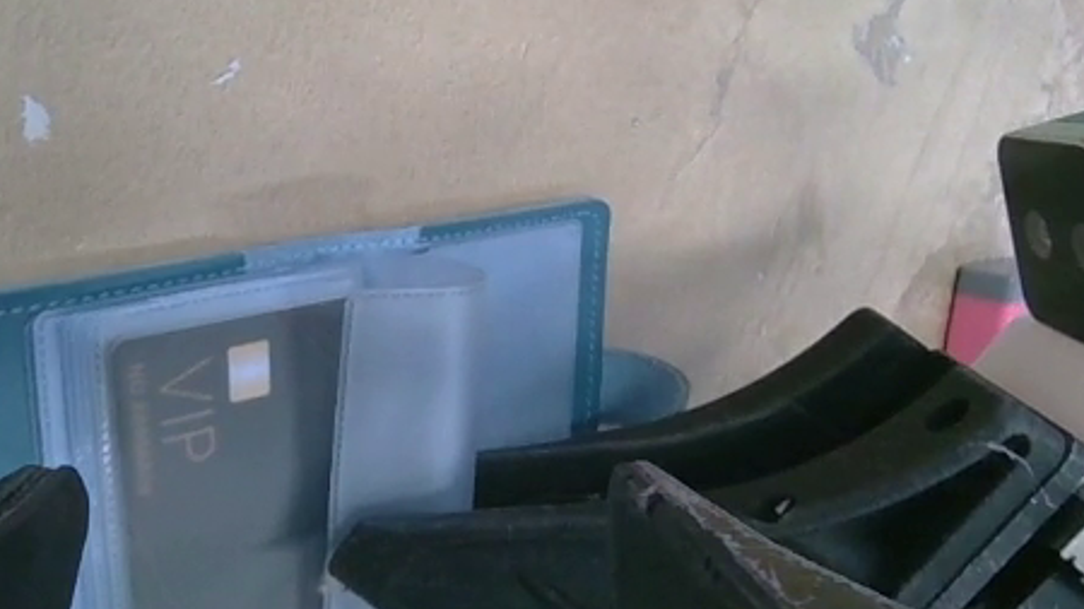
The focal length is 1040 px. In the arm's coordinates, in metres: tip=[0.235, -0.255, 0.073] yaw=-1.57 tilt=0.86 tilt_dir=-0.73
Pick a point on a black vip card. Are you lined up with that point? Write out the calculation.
Black vip card: at (225, 386)
Where the gripper would land if it went straight down: (185, 404)
Error right in the picture ≈ 0.008 m
Error up in the picture ≈ 0.002 m
Picture right, in the arm's axes = (cos(yaw), sin(yaw)) = (cos(-1.57), sin(-1.57)) = (0.001, -1.000)
Picture up, in the arm's axes = (-sin(yaw), cos(yaw)) = (1.000, 0.001)
Move = error right × picture right + error up × picture up = 0.008 × (0.001, -1.000) + 0.002 × (1.000, 0.001) = (0.002, -0.008) m
New position = tip + move = (0.235, -0.255) + (0.002, -0.008) = (0.237, -0.263) m
Length of the move = √(0.002² + (-0.008)²) = 0.008 m
Lined up (within 0.02 m)? 0.008 < 0.02, so yes
